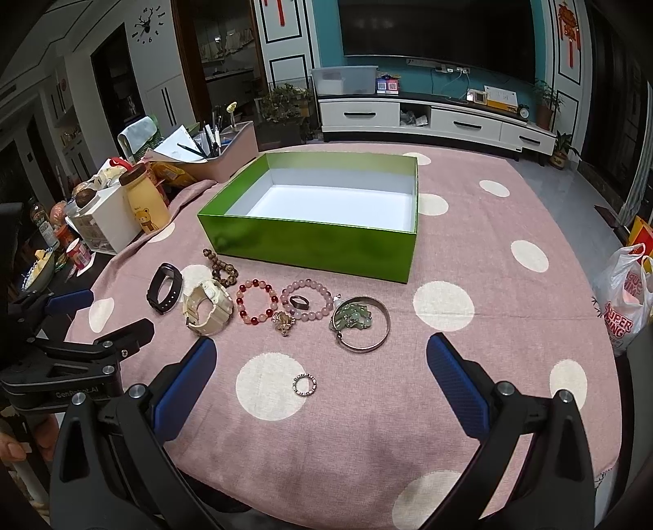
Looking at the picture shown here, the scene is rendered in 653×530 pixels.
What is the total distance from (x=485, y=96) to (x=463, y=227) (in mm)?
2039

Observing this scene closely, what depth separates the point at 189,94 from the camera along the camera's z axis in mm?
1904

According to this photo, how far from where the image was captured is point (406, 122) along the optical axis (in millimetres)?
1619

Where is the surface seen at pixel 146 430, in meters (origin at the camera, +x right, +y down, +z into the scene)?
(-0.050, 0.047, 0.046)

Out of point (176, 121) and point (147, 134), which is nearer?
point (147, 134)

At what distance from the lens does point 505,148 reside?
4.777 ft

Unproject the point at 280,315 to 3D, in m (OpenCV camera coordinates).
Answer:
(-0.044, 0.052, 0.252)

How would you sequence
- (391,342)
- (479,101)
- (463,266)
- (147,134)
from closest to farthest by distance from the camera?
(391,342)
(463,266)
(147,134)
(479,101)

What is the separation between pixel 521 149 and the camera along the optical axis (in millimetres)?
1404

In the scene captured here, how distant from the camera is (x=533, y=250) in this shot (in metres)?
0.287

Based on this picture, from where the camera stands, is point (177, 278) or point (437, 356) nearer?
point (437, 356)

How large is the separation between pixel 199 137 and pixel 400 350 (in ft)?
2.050

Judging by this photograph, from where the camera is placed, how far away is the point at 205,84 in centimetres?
200.5

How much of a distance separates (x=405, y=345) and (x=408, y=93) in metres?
2.061

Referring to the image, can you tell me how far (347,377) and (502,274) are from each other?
0.235m

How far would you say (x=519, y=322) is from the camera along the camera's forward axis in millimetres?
217

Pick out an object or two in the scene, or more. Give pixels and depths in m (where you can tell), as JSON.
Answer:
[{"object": "empty green box", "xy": [318, 249], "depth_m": 0.280}, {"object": "silver bangle", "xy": [361, 324]}, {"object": "red bead bracelet", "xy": [258, 302]}, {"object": "plastic bag", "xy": [625, 298]}, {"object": "cream watch", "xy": [207, 308]}, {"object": "small ring", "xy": [305, 384]}]

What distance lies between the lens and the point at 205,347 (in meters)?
0.098
